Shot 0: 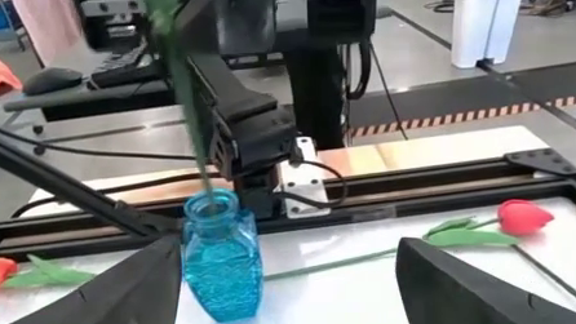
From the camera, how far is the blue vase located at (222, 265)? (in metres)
0.347 m

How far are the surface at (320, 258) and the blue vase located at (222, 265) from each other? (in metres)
0.148 m

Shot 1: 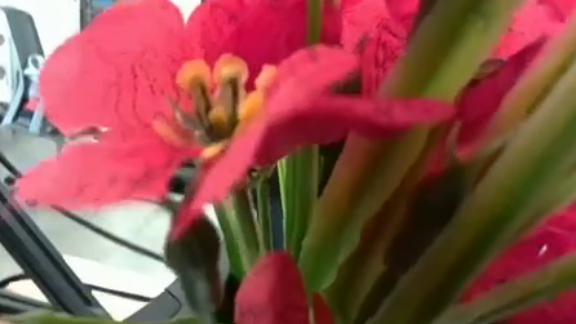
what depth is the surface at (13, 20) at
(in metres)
2.372 m

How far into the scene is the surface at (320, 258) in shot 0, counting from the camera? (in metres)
0.462 m

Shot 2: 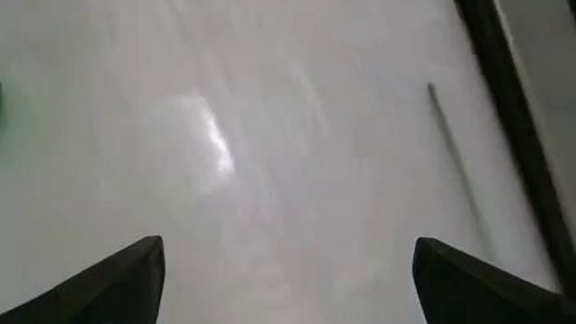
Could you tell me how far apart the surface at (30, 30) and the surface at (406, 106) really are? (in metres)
0.304 m

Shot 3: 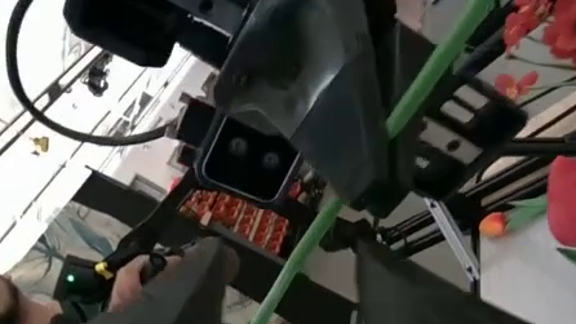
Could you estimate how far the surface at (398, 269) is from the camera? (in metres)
0.086 m

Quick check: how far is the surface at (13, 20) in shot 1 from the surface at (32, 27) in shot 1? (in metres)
0.117 m

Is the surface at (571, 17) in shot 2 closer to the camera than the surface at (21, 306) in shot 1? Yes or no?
no

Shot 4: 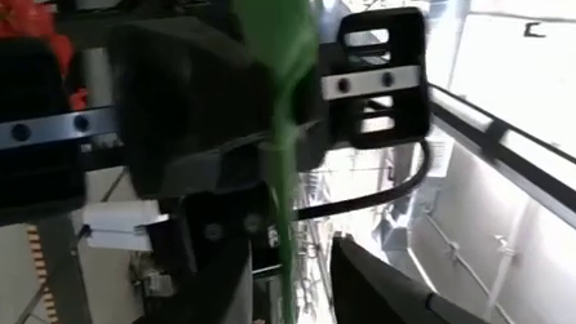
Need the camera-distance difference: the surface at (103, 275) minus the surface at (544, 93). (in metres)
0.931 m

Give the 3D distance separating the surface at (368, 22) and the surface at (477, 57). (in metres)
3.803 m

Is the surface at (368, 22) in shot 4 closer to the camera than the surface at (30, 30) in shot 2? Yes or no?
yes

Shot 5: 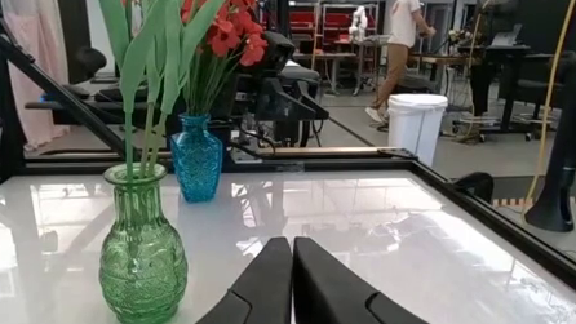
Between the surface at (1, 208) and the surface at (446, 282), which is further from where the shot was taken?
the surface at (1, 208)

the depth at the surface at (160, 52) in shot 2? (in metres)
0.317 m

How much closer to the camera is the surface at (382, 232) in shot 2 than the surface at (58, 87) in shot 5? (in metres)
0.316 m

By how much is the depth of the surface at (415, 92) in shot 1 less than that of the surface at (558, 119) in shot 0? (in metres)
2.475 m

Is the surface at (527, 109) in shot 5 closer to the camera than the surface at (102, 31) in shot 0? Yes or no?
no

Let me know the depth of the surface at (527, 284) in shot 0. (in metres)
0.411 m

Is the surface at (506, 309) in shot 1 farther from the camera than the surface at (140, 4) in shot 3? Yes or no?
no

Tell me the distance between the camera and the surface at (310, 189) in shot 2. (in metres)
0.343 m

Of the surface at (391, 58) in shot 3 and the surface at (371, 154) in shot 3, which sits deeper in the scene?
the surface at (391, 58) in shot 3

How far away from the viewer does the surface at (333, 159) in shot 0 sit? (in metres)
0.627 m

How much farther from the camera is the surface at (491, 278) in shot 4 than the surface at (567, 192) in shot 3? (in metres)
3.210 m

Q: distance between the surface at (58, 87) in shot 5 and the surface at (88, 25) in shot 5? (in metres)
5.109 m

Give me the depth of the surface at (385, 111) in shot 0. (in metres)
2.785 m

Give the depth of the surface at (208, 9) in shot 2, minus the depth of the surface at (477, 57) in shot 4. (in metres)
-3.261 m

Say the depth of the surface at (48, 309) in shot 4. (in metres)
2.708 m

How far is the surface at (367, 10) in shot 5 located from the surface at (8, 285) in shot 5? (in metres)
5.680 m

